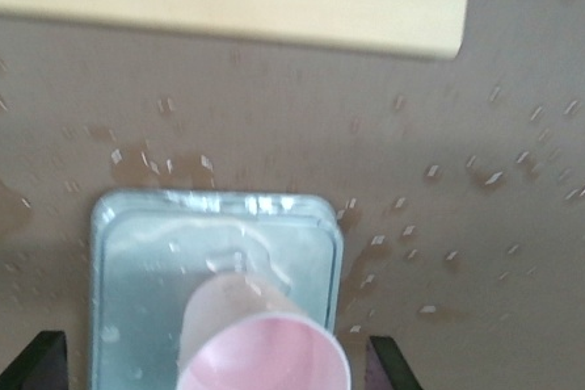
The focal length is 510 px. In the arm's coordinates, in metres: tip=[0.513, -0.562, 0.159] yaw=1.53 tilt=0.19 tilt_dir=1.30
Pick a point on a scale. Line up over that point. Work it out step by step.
Scale: at (159, 240)
Spot straight below the gripper: (189, 254)
Error right in the image ≈ -0.016 m
Error up in the image ≈ 0.009 m
Image right, in the arm's axes = (cos(yaw), sin(yaw)) = (cos(1.53), sin(1.53)) = (0.041, 0.999)
Image up, in the arm's axes = (-sin(yaw), cos(yaw)) = (-0.999, 0.041)
Move = error right × image right + error up × image up = -0.016 × (0.041, 0.999) + 0.009 × (-0.999, 0.041) = (-0.010, -0.016) m
Target = tip + move = (0.513, -0.562) + (-0.010, -0.016) = (0.503, -0.578) m
Distance to move = √((-0.010)² + (-0.016)²) = 0.019 m
Lined up already (within 0.02 m)? 0.019 < 0.02, so yes
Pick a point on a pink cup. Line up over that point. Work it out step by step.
Pink cup: at (264, 374)
Spot straight below the gripper: (189, 254)
Error right in the image ≈ 0.036 m
Error up in the image ≈ -0.062 m
Image right, in the arm's axes = (cos(yaw), sin(yaw)) = (cos(1.53), sin(1.53)) = (0.041, 0.999)
Image up, in the arm's axes = (-sin(yaw), cos(yaw)) = (-0.999, 0.041)
Move = error right × image right + error up × image up = 0.036 × (0.041, 0.999) + (-0.062) × (-0.999, 0.041) = (0.063, 0.033) m
Target = tip + move = (0.513, -0.562) + (0.063, 0.033) = (0.576, -0.529) m
Distance to move = √(0.063² + 0.033²) = 0.071 m
Lined up already (within 0.02 m)? 0.071 ≥ 0.02, so no
